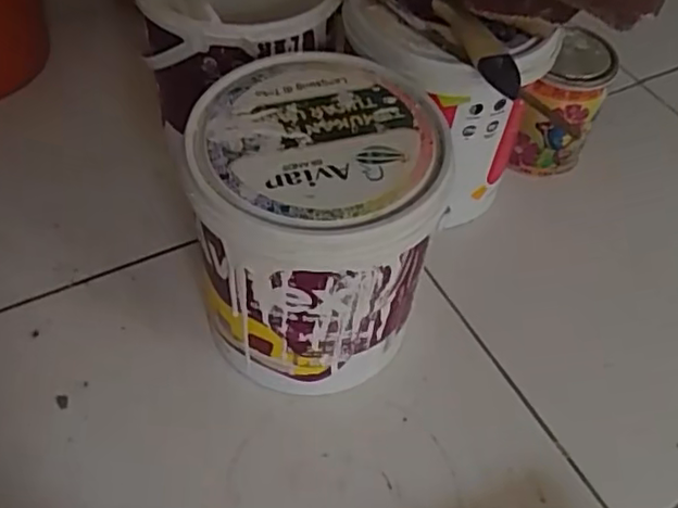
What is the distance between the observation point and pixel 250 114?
45.8 centimetres

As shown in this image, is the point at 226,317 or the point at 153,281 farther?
the point at 153,281

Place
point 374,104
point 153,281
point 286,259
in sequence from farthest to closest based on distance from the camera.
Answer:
point 153,281, point 374,104, point 286,259

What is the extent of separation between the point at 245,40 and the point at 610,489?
0.448 metres

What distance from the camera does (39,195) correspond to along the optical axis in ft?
2.240

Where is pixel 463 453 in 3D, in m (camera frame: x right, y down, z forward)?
(0.098, 0.158, 0.542)

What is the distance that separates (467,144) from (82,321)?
0.363 m

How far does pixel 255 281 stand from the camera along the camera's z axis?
448 mm

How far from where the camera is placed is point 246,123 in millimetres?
452

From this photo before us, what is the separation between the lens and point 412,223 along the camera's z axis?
1.357 ft

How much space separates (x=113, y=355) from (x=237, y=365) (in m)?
0.104

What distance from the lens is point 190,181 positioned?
430mm

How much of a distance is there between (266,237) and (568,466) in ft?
1.033

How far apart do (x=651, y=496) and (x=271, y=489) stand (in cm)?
29.0

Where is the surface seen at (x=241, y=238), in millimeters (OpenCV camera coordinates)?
(-58, -9, 412)

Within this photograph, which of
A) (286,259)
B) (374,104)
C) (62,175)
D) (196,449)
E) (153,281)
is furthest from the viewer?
(62,175)

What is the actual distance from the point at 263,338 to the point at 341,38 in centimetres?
26.2

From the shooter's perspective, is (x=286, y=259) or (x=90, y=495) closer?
(x=286, y=259)

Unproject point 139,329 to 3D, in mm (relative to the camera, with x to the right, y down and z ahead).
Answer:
(-170, 65, 586)

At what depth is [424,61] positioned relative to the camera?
0.529 metres

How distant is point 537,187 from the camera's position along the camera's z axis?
74.0 cm

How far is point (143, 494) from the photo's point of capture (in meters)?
0.501

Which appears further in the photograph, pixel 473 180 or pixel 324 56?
pixel 473 180
